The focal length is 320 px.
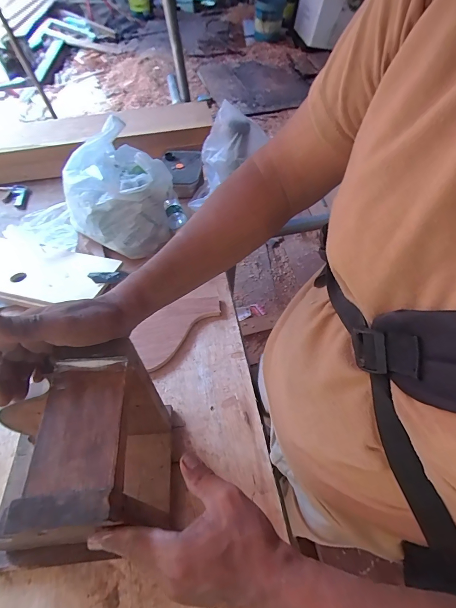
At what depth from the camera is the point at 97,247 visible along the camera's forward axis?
795 millimetres

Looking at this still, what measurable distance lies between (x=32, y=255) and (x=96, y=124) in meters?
0.542

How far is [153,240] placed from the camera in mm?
780

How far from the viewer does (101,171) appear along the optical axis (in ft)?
2.284

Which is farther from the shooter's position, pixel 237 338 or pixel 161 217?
pixel 161 217

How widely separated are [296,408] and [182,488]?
1.050 ft

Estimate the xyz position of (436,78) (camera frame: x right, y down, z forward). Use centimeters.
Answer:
(11.1, -12.0, 16.8)

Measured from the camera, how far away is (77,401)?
0.970ft

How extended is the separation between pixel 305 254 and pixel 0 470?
1.530 metres

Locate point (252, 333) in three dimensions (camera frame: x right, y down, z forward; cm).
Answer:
(11.1, 13.4, 144.2)

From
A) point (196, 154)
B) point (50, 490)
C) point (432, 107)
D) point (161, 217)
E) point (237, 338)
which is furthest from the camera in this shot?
point (196, 154)

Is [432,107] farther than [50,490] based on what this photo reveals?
No

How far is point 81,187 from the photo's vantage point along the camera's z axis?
690 millimetres

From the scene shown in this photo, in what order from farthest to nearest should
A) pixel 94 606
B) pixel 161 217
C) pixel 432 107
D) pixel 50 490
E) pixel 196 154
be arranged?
pixel 196 154 > pixel 161 217 > pixel 94 606 > pixel 50 490 > pixel 432 107

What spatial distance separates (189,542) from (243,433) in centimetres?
31.2

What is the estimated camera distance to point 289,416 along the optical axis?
293 millimetres

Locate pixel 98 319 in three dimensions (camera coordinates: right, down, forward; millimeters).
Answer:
(-121, 14, 295)

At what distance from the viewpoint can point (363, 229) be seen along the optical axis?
0.210 metres

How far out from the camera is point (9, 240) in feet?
2.472

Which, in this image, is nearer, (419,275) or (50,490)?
(419,275)

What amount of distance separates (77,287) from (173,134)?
59.4 centimetres

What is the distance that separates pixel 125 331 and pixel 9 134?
3.180 ft

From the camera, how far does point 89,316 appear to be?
0.941ft
